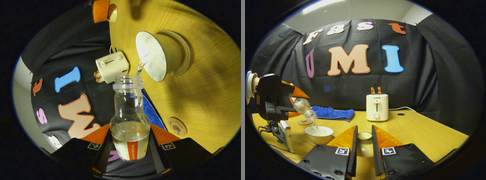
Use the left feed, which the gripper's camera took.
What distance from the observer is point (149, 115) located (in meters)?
0.35

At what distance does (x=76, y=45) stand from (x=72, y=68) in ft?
0.98

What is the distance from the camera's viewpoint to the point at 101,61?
0.37 meters

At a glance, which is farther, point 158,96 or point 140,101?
point 158,96

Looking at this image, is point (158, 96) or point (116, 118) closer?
point (116, 118)

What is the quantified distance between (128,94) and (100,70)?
0.31m

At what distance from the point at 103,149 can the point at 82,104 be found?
1.655 feet

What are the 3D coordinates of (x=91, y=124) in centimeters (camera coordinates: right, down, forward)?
(-20.6, 26.5, 47.9)

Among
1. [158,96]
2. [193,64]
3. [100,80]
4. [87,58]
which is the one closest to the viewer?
[193,64]

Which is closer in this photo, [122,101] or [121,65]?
[122,101]

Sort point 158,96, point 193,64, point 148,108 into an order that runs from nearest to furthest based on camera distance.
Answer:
1. point 193,64
2. point 158,96
3. point 148,108

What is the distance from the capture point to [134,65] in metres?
0.36

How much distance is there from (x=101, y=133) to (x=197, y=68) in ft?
0.66

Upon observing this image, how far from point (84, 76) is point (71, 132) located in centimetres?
49.1

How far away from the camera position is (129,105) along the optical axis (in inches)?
3.93

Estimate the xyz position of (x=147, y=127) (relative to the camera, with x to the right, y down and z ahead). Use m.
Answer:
(0.037, 0.061, 0.098)

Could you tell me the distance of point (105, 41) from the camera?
635 millimetres

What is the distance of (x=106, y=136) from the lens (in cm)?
9.6

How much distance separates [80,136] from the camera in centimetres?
43.5

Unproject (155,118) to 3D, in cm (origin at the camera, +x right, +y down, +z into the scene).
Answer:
(16.0, 15.2, 32.7)

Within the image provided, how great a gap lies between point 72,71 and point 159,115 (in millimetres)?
689

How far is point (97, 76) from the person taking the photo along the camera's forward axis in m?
0.44

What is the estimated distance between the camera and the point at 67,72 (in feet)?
1.80
